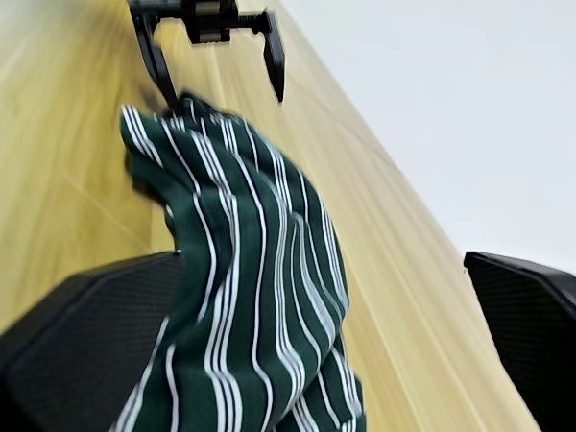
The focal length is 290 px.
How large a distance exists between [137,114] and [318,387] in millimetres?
226

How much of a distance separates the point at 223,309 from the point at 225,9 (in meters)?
0.255

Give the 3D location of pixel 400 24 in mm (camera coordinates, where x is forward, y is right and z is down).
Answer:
(780, 292, -494)

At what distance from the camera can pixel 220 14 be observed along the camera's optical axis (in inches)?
10.67

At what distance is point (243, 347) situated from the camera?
0.513 ft

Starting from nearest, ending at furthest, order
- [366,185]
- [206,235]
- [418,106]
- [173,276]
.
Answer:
[173,276] < [206,235] < [366,185] < [418,106]

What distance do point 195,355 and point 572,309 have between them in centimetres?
14.3

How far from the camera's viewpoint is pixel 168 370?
13.2cm

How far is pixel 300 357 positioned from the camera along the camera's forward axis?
0.175m

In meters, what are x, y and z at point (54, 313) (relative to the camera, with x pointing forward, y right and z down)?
(0.050, -0.039, 0.016)

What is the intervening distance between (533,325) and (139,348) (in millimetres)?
93

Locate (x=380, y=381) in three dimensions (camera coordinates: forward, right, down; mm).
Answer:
(251, 84, 150)

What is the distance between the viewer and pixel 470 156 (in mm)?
695

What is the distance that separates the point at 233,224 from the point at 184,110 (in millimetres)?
141

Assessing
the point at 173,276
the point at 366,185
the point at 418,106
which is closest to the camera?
the point at 173,276

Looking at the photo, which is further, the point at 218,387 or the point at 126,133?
the point at 126,133

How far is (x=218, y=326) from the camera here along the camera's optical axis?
6.14 inches

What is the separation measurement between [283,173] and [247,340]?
0.582ft

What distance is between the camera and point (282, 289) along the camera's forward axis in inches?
7.82

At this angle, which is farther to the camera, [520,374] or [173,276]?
[173,276]

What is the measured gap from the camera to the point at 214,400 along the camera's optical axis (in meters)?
0.128

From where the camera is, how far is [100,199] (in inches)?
7.20

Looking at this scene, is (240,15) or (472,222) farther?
(472,222)
